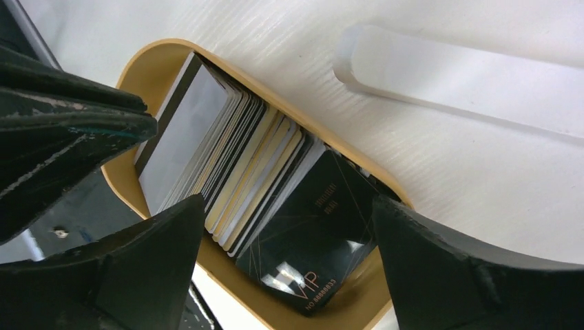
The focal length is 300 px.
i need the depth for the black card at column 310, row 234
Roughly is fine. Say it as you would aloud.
Sixteen centimetres.
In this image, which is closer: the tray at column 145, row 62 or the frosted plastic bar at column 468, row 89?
The frosted plastic bar.
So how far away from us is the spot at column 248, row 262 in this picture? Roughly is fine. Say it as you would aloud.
Seventeen centimetres.
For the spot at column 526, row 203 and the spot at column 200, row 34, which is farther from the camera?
The spot at column 200, row 34.
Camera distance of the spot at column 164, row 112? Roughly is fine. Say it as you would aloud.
Eighteen centimetres.
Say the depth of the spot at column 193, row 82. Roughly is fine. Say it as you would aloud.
Sixteen centimetres.
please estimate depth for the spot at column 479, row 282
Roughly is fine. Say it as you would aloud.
Six centimetres.
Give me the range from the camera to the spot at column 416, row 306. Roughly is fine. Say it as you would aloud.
Ten centimetres.
